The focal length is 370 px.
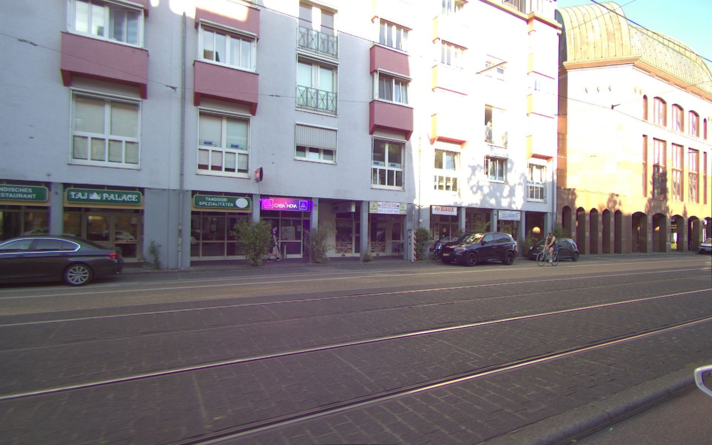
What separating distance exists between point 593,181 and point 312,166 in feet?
89.5

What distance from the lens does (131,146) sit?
46.6 feet

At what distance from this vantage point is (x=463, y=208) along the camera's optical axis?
2646 centimetres

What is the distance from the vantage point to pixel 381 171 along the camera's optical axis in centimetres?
2362

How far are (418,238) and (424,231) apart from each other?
47cm

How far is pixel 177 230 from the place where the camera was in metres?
14.6

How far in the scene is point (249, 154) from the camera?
52.9 feet

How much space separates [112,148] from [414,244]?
14.3m

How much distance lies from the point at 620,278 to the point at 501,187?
1333 cm

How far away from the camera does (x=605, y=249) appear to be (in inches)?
1200

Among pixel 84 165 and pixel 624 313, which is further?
pixel 84 165

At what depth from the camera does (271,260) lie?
56.7ft

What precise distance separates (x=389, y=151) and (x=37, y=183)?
1714 centimetres

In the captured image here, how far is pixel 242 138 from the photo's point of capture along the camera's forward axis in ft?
53.1

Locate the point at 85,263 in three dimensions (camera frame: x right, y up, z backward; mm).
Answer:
(-8352, -1118, -11166)

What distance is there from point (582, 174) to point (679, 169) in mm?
13610

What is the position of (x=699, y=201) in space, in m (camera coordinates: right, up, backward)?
(36.72, 2.40, -39.34)

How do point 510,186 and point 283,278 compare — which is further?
point 510,186

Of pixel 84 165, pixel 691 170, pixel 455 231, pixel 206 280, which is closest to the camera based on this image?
pixel 206 280

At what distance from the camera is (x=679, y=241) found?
121 ft

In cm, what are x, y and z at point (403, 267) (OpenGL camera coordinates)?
(201, -183, -1635)

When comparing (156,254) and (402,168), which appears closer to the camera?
(156,254)

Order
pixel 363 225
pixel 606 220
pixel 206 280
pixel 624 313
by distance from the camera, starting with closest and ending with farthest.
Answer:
pixel 624 313 < pixel 206 280 < pixel 363 225 < pixel 606 220
